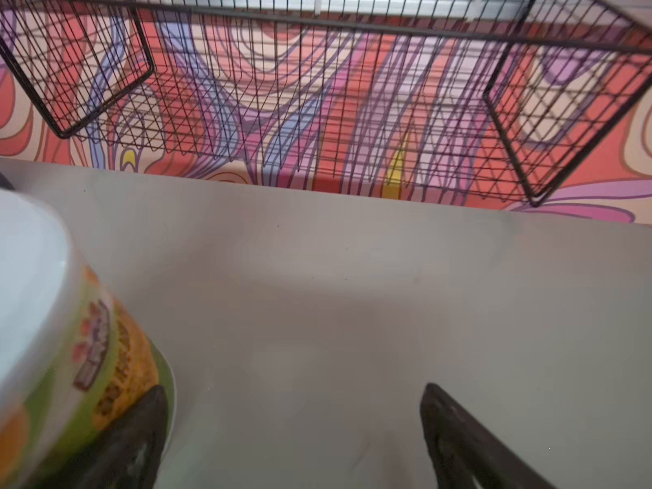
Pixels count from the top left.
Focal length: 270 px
Q1. Point 603,174 is how far from the camera?
A1. 389 millimetres.

Q2. Could you work out the distance between point 567,373 and point 312,116?
A2. 335 millimetres.

Q3. Please tell me the depth of point 561,246 as seen from the camera.
A3. 195 millimetres.

Q4. Could you estimate how far point 241,448 is from the camera?
A4. 105 millimetres.

